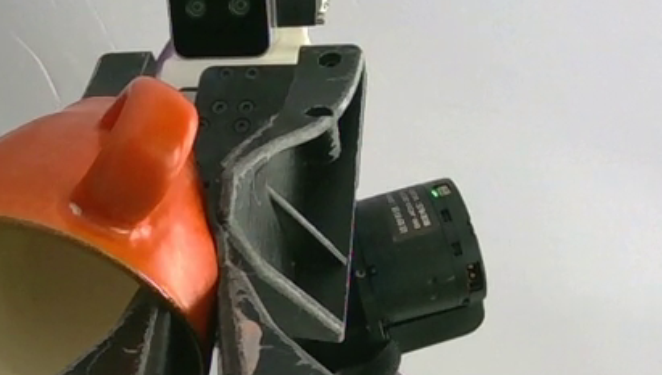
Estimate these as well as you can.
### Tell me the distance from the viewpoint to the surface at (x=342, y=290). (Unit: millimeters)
208

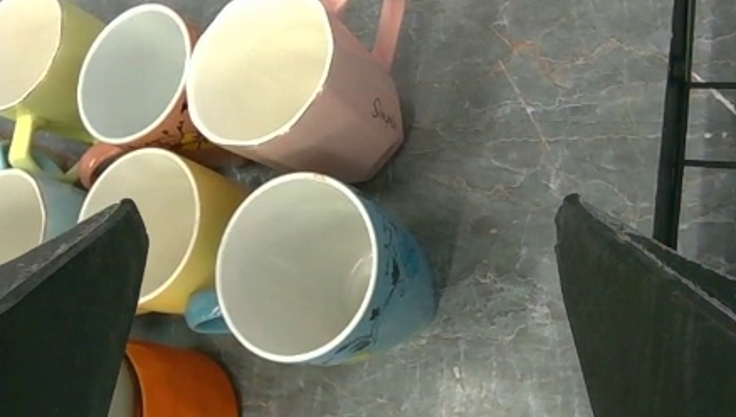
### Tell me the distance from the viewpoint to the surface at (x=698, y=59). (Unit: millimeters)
356

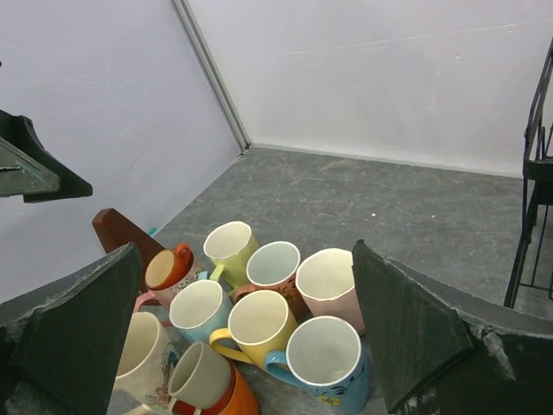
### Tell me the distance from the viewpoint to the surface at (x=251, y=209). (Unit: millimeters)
828

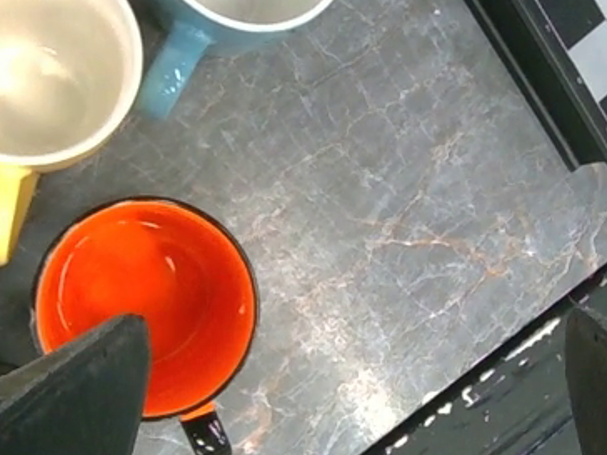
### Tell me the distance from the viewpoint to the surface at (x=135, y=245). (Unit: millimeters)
332

